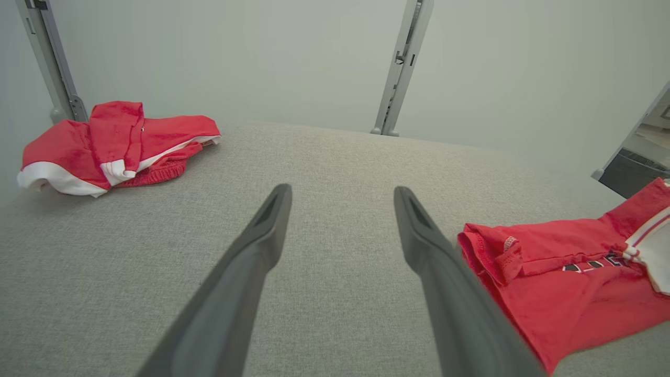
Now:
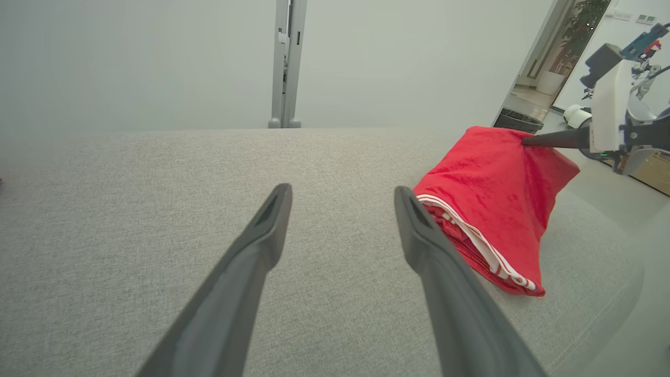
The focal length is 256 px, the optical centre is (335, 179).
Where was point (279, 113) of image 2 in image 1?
[381, 124]
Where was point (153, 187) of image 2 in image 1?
[310, 164]
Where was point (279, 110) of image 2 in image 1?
[382, 122]
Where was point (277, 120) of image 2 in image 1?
[378, 130]
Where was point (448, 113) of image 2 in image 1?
[555, 145]
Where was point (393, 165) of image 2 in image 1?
[496, 182]
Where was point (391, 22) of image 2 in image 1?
[505, 50]
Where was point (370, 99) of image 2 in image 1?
[470, 121]
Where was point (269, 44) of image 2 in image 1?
[385, 63]
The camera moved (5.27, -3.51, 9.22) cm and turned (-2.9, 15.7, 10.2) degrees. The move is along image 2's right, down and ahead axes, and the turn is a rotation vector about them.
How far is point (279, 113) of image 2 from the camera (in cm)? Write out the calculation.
Match in image 1: (381, 124)
Lens distortion: small
With the camera's turn undone = (381, 124) rotated by (2.9, -15.7, -10.2) degrees = (299, 110)
Disparity in x = 299 - 279 = 20 px
Pixels from centre = 299 - 335 = -36 px
Depth = (focal length * move right - pixels from centre * move ahead) / disparity = (256 * 5.27 - (-36) * 9.22) / 20 = (1349.12 - (-331.92)) / 20 = 1681.04 / 20 = 84.1 cm
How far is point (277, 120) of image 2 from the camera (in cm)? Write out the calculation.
Match in image 1: (378, 130)
Lens distortion: small
With the camera's turn undone = (378, 130) rotated by (2.9, -15.7, -10.2) degrees = (297, 116)
Disparity in x = 297 - 277 = 20 px
Pixels from centre = 297 - 335 = -38 px
Depth = (focal length * move right - pixels from centre * move ahead) / disparity = (256 * 5.27 - (-38) * 9.22) / 20 = (1349.12 - (-350.36)) / 20 = 1699.48 / 20 = 85.0 cm
